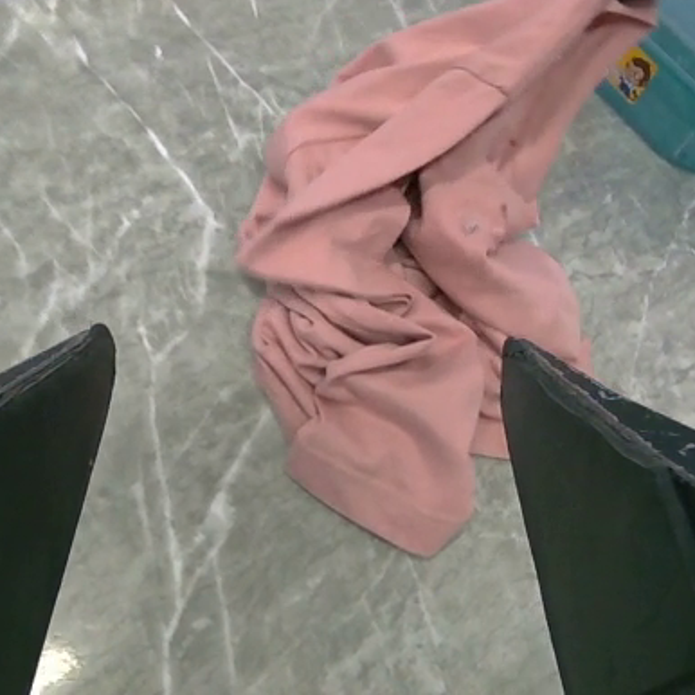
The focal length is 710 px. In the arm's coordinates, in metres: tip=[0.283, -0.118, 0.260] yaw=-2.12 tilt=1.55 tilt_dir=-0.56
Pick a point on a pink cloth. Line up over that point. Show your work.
Pink cloth: pixel (397, 200)
Spot straight below the gripper: (192, 612)
Gap right in the image ~ 0.086 m
Gap up in the image ~ 0.219 m
Image right, in the arm's axes = (cos(yaw), sin(yaw)) = (cos(-2.12), sin(-2.12)) = (-0.522, -0.853)
Image up, in the arm's axes = (-sin(yaw), cos(yaw)) = (0.853, -0.522)
Move = gap right * image right + gap up * image up = 0.086 * (-0.522, -0.853) + 0.219 * (0.853, -0.522) = (0.142, -0.188) m
Target = tip + move = (0.283, -0.118) + (0.142, -0.188) = (0.425, -0.306) m
Distance to move = sqrt(0.142**2 + (-0.188)**2) = 0.236 m
Lined up already (within 0.02 m)? 0.236 >= 0.02, so no
